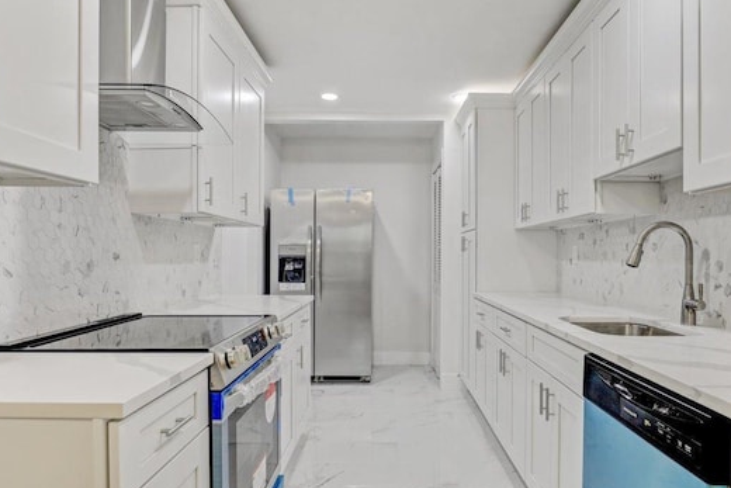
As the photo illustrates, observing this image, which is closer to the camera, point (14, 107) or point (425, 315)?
point (14, 107)

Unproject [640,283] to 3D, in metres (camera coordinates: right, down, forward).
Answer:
(1.40, 0.20, 2.45)

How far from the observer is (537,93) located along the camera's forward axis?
324 centimetres

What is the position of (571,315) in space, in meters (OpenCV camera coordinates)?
(0.98, 0.34, 2.31)

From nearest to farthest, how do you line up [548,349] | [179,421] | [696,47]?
[179,421] → [696,47] → [548,349]

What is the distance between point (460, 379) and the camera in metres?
4.34

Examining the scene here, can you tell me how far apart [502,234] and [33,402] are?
324 cm

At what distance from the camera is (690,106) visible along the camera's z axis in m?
1.59

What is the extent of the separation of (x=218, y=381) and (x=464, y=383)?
9.98ft

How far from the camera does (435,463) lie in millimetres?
2799

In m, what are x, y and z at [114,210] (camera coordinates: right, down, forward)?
(-1.07, -0.14, 2.19)

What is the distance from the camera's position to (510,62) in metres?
3.39

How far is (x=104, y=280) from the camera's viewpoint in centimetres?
211

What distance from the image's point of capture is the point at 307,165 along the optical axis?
214 inches

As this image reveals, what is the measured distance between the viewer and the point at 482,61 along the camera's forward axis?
3.36 meters

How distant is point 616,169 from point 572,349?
88 cm

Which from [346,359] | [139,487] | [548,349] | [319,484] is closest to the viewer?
[139,487]

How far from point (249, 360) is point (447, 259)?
3.00m

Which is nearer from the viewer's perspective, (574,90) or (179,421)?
(179,421)

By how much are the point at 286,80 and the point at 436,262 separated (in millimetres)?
2226

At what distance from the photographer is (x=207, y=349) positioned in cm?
147

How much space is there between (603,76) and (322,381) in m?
3.51

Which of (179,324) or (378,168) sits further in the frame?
(378,168)
